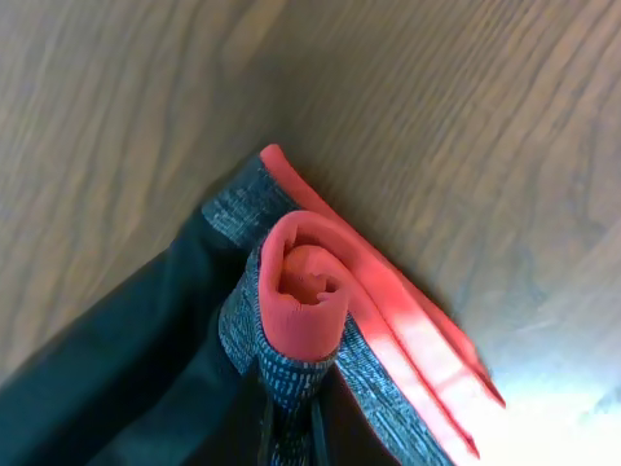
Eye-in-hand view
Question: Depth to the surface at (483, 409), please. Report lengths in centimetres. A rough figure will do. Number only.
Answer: 18

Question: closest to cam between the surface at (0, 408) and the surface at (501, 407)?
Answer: surface at (501, 407)

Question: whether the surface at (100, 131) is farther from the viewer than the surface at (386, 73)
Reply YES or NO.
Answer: YES.

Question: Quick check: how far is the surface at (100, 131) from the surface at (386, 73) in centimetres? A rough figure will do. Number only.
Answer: 16

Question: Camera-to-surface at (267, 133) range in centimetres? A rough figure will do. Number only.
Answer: 21

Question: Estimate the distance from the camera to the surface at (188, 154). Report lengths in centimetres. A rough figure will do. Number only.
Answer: 22

